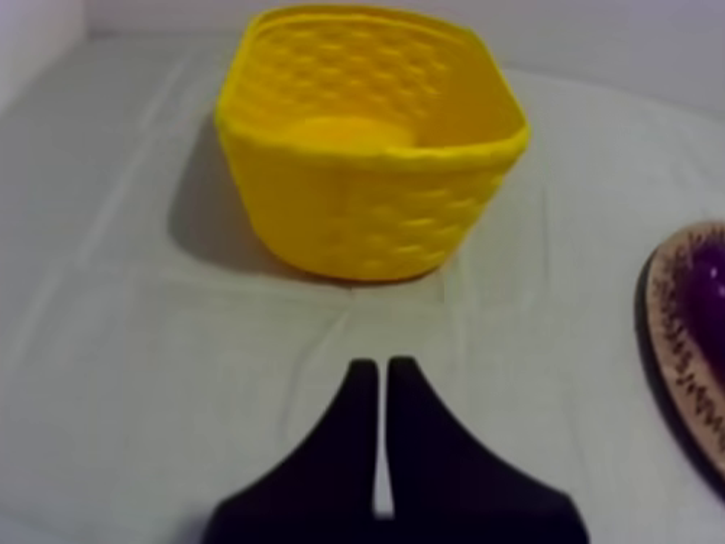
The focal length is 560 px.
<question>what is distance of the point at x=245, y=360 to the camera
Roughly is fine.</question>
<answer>approx. 13in</answer>
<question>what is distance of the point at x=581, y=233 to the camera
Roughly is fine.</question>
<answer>approx. 18in</answer>
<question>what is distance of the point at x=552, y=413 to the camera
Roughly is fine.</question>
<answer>approx. 13in</answer>
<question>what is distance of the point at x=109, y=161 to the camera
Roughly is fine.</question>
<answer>approx. 19in</answer>
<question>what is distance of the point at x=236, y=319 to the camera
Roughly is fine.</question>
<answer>approx. 14in</answer>
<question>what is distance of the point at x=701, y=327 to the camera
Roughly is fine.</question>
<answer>approx. 14in</answer>
